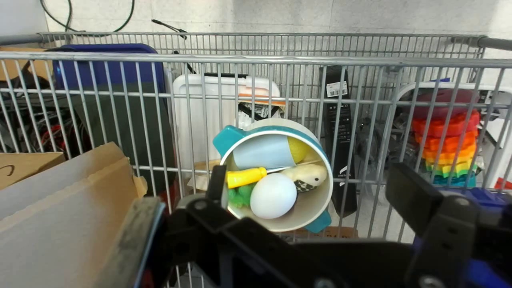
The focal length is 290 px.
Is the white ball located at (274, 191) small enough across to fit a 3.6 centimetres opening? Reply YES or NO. NO.
